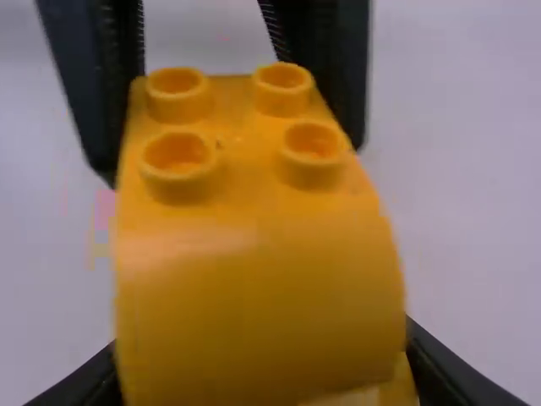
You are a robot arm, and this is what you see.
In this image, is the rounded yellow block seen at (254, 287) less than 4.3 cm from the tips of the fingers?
no

